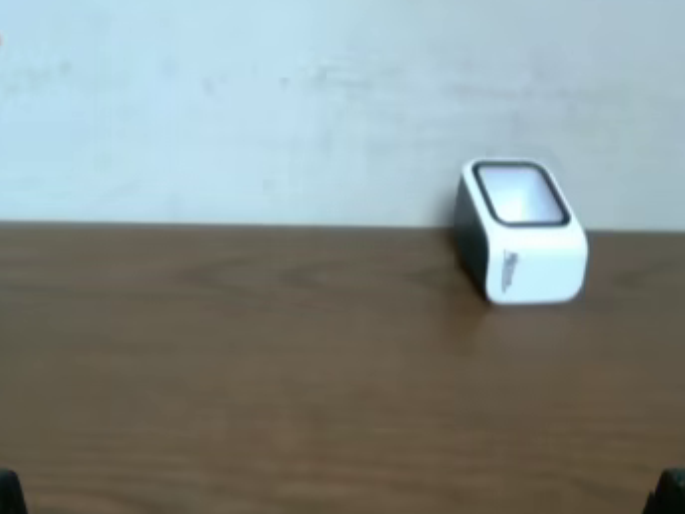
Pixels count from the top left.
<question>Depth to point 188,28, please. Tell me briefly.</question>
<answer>About 0.554 metres.</answer>
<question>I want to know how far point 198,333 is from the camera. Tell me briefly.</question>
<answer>Looks like 0.483 metres.</answer>
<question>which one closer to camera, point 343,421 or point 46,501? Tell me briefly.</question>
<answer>Should be point 46,501.</answer>
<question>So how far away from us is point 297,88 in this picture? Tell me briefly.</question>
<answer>Approximately 0.590 metres.</answer>
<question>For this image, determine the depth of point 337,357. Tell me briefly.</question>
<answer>The camera is 0.472 metres from point 337,357.</answer>
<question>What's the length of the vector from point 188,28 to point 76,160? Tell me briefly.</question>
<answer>The distance is about 0.160 metres.</answer>
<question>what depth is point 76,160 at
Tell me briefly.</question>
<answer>It's about 0.595 metres away.</answer>
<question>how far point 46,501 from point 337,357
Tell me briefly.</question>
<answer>Approximately 0.212 metres.</answer>
